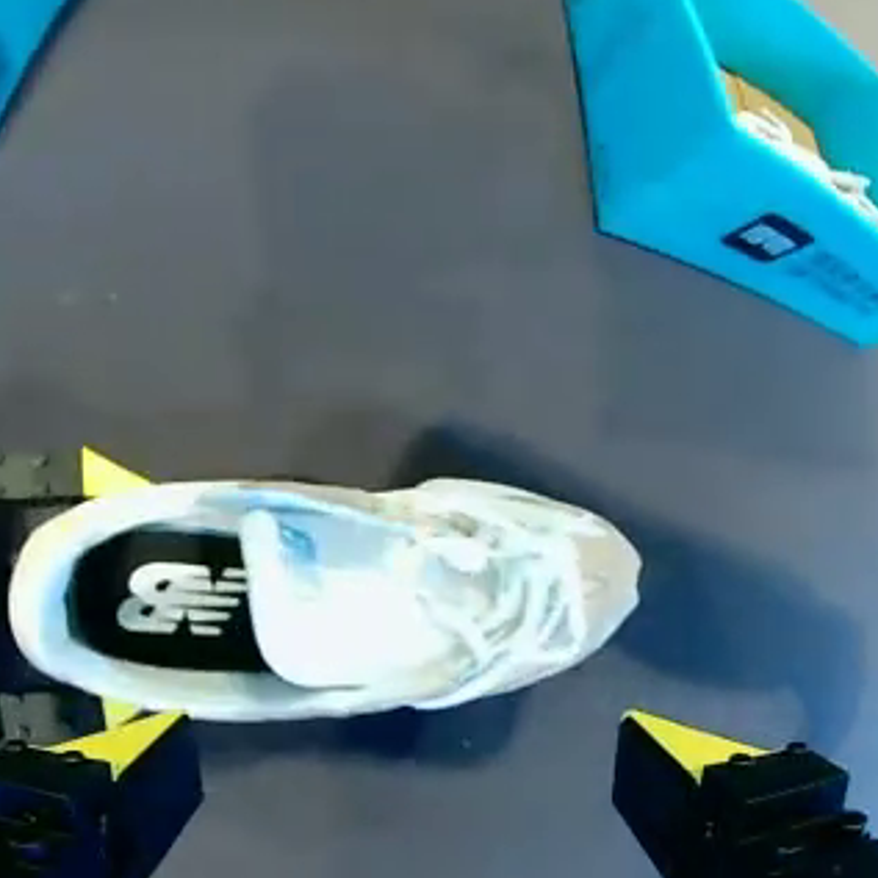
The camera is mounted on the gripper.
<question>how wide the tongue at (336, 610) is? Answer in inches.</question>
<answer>2</answer>
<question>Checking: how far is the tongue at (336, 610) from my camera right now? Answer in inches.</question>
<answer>8</answer>
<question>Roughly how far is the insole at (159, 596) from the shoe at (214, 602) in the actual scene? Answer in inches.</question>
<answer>1</answer>
